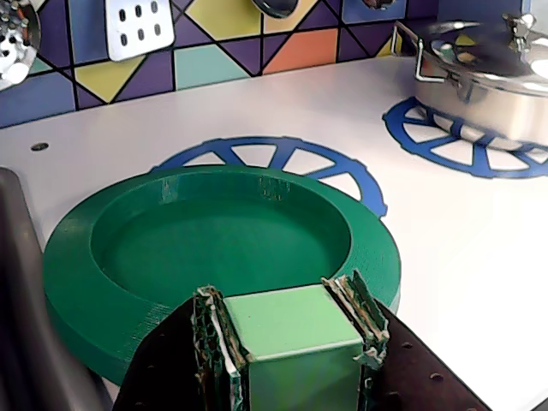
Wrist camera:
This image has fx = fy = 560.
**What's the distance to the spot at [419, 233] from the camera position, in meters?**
0.214 m.

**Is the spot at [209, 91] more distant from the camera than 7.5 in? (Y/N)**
Y.

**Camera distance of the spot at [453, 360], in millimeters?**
157 mm.

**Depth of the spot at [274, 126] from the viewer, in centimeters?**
29.5 cm.

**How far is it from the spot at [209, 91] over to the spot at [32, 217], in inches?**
5.9 in.

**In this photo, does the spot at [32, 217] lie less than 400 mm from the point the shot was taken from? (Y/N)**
Y.

